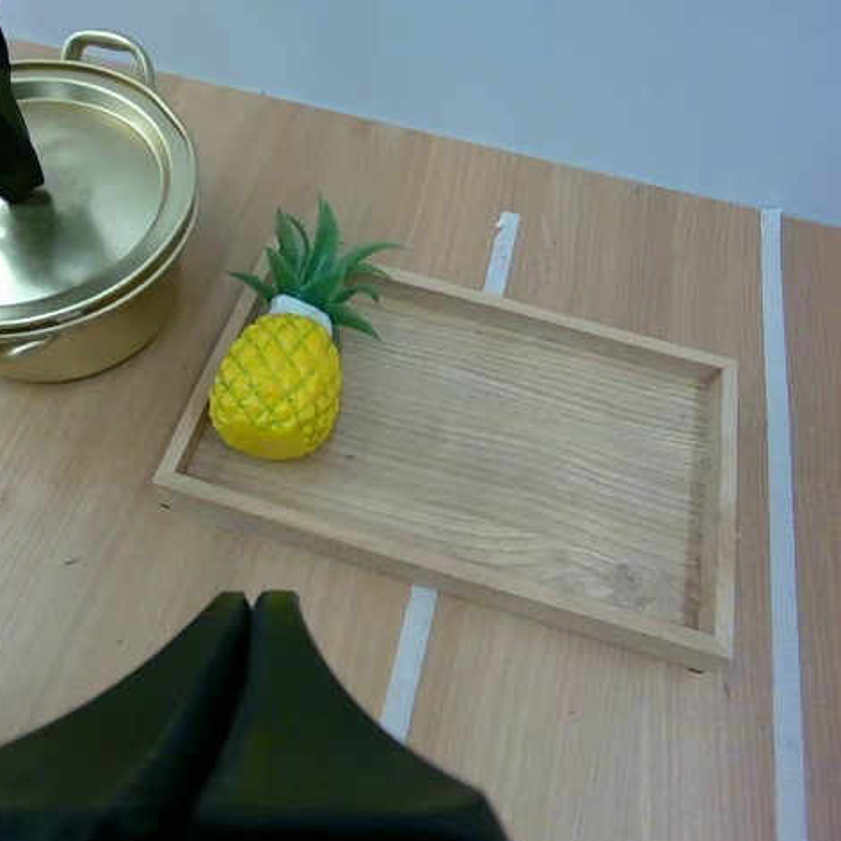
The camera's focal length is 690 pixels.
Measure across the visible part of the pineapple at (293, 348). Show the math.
Physical span ~ 12.2 cm
Opposite edges: (268, 457), (327, 205)
Span in the image = sqrt((327 - 268)**2 + (457 - 205)**2) = 259 px
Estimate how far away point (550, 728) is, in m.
0.294
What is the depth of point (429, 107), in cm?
45.8
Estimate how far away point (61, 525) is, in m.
0.328
